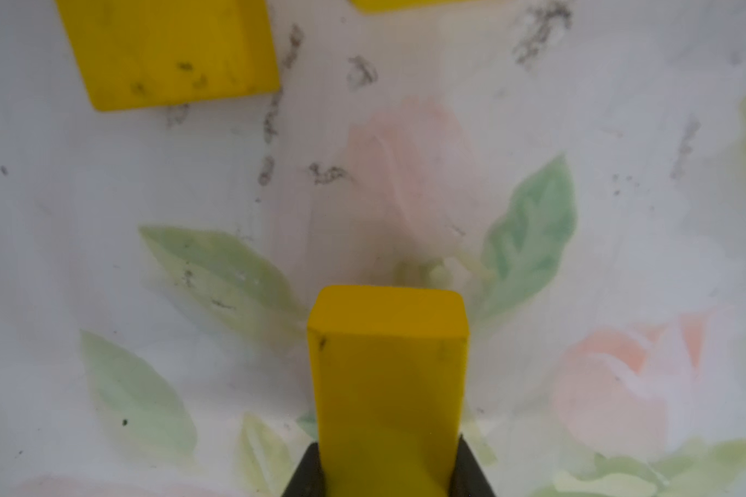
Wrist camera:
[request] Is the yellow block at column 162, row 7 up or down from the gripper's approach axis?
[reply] up
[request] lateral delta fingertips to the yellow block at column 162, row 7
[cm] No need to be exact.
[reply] left: 4
